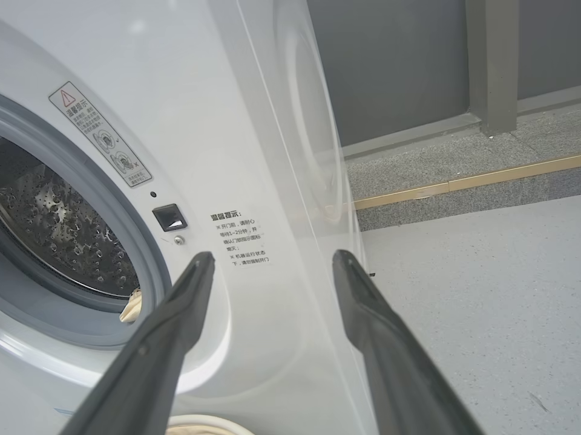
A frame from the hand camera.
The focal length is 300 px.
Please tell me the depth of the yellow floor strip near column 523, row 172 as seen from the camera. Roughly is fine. 84 centimetres.
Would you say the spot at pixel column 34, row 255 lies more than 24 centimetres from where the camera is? Yes.
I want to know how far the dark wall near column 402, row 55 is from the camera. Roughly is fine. 111 centimetres.
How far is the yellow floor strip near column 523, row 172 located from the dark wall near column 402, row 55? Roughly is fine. 57 centimetres.
